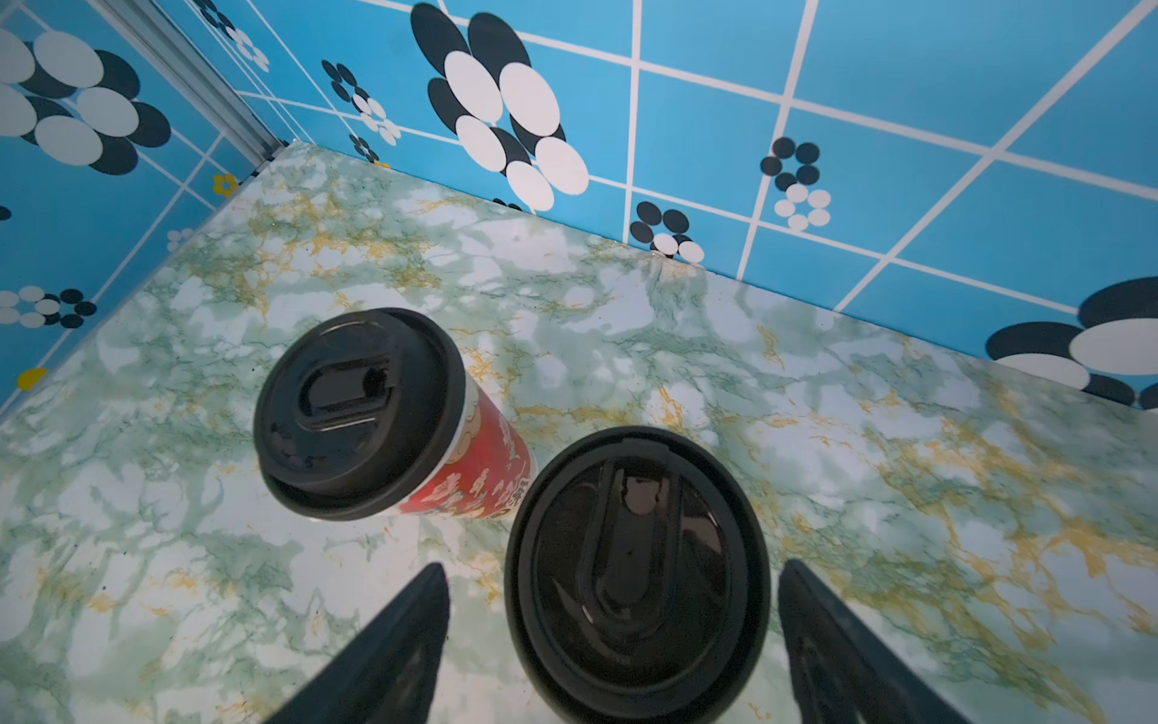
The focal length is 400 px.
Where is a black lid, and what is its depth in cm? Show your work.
Location: (637, 559)
Endpoints: (505, 574), (769, 574)
Size in the image = 769 - 505 = 264 px
Physical size ≈ 8.6 cm
Distance from the camera = focal length · physical size / size in the image = 400 · 8.6 / 264 = 13.0 cm
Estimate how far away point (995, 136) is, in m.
0.21
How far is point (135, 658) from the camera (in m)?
0.30
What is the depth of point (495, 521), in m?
0.31
